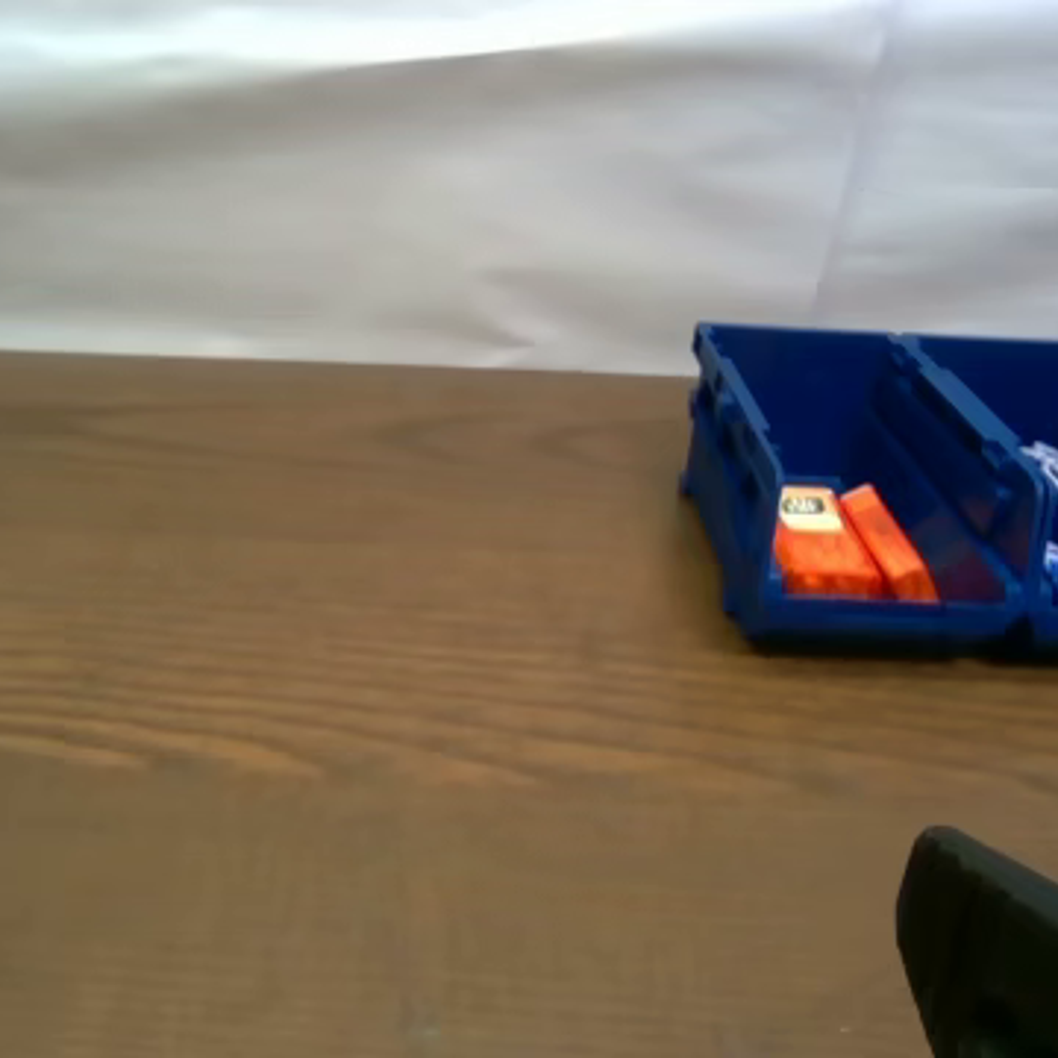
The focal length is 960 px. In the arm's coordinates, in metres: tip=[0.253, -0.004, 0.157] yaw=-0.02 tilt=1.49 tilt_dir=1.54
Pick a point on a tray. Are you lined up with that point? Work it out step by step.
Tray: at (742, 506)
Where the gripper would land if it went straight down: below the image
Gap right in the image ≈ 0.117 m
Gap up in the image ≈ 0.272 m
Image right, in the arm's axes = (cos(yaw), sin(yaw)) = (cos(-0.02), sin(-0.02)) = (1.000, -0.020)
Image up, in the arm's axes = (-sin(yaw), cos(yaw)) = (0.020, 1.000)
Move = gap right · image right + gap up · image up = 0.117 · (1.000, -0.020) + 0.272 · (0.020, 1.000) = (0.122, 0.270) m
Goal = tip + move = (0.253, -0.004) + (0.122, 0.270) = (0.375, 0.266) m
Distance to move = √(0.122² + 0.270²) = 0.296 m
Lined up (within 0.02 m)? 0.296 ≥ 0.02, so no
